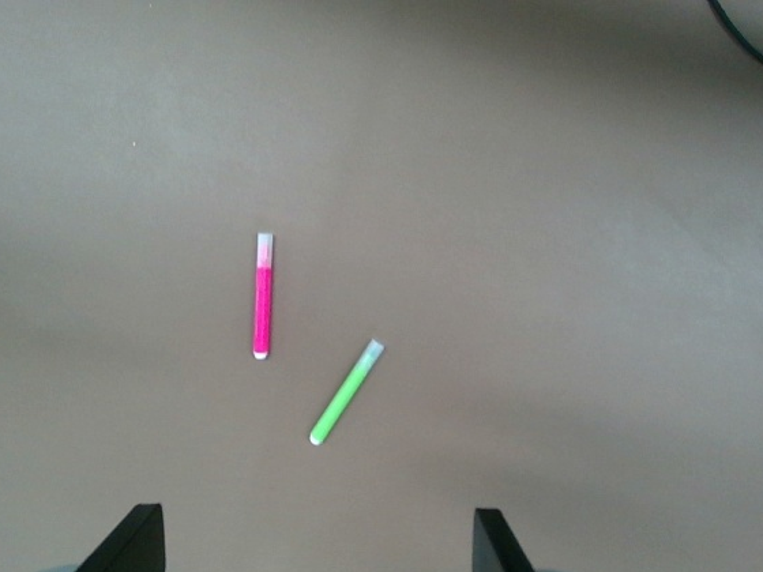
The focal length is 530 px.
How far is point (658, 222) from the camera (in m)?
0.534
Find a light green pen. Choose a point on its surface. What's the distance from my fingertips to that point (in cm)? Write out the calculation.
Where the fingertips would meet: at (324, 520), depth ≈ 16.4 cm
Light green pen: at (375, 347), depth ≈ 56.2 cm
Ahead = object depth − fingertip depth = 56.2 − 16.4 = 39.8 cm
Right of the fingertips ≈ 2.8 cm
Down from the fingertips ≈ -4.0 cm
Total distance = √(ahead² + right² + down²) = √(39.8² + 2.8² + (-4.0)²) = 40.1 cm
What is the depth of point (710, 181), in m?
0.526
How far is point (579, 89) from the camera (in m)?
0.520
